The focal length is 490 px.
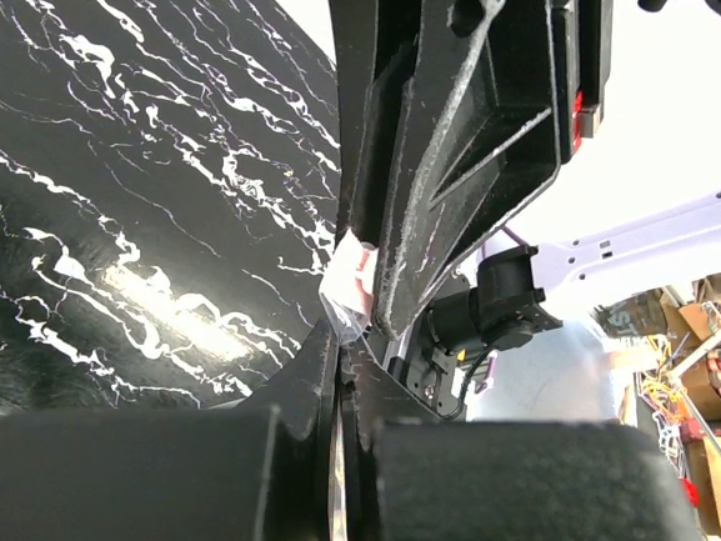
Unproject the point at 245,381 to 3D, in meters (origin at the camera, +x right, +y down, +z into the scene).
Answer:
(-0.092, 0.089, 0.386)

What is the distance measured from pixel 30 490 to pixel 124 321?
0.34 metres

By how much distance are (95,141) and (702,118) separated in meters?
0.71

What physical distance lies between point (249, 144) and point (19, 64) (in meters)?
0.19

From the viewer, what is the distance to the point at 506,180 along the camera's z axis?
15.8 centimetres

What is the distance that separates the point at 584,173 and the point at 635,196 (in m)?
0.09

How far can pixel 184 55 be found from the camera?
454 millimetres

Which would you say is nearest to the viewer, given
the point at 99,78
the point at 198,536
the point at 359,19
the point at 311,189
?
the point at 198,536

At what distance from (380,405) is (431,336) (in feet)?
1.54

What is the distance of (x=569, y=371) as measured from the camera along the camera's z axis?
2.567ft

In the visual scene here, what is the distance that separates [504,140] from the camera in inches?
5.50

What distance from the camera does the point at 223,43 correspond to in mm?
495

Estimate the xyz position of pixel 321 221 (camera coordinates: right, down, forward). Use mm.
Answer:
(-41, -51, 507)

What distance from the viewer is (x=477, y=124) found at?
0.14 metres

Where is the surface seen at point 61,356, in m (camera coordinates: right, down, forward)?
(-0.190, 0.055, 0.302)

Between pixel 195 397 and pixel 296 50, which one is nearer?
pixel 195 397

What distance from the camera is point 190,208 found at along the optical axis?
404 millimetres

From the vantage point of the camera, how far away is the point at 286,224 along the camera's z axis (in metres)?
0.47

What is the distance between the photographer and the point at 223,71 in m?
0.48

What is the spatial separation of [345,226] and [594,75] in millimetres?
88

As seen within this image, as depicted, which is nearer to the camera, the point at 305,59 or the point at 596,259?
the point at 596,259

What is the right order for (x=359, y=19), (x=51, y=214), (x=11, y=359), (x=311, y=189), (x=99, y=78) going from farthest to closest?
(x=311, y=189)
(x=99, y=78)
(x=51, y=214)
(x=11, y=359)
(x=359, y=19)
